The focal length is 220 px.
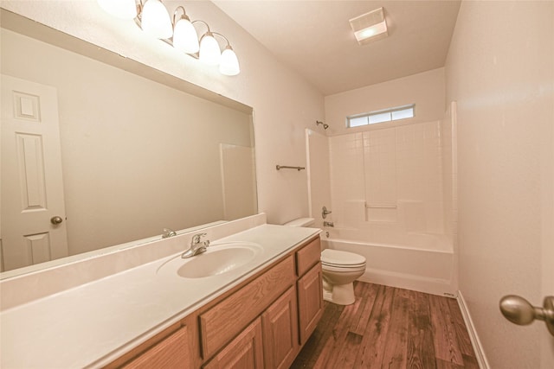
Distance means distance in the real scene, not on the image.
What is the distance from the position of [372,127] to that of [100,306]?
321 centimetres

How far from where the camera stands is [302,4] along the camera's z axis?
155cm

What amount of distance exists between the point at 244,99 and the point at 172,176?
2.84 feet

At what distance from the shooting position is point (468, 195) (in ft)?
4.99

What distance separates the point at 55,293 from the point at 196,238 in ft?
1.80

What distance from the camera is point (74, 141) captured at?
88 cm

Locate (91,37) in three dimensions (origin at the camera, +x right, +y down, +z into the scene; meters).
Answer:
(-0.78, -0.62, 0.93)

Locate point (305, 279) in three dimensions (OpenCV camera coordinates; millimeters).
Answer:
(173, 585, 1355)

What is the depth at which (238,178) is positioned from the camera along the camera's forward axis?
1675 mm

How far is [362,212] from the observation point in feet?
10.1

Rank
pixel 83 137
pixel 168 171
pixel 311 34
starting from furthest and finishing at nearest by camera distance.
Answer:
pixel 311 34 → pixel 168 171 → pixel 83 137

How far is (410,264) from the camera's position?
7.22ft

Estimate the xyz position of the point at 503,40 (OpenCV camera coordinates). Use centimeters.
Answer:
(90, -58, 88)

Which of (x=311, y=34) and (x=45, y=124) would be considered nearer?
(x=45, y=124)

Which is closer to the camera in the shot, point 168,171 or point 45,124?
point 45,124

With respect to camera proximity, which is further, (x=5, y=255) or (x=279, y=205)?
(x=279, y=205)

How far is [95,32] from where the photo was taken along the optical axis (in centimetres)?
94

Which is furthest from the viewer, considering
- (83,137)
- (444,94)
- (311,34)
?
(444,94)

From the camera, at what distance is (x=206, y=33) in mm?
1337

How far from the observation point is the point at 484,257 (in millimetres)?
1192

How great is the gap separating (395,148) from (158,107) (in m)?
2.73

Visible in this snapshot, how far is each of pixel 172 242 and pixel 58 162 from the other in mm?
580

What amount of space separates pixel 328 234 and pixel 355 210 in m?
0.72
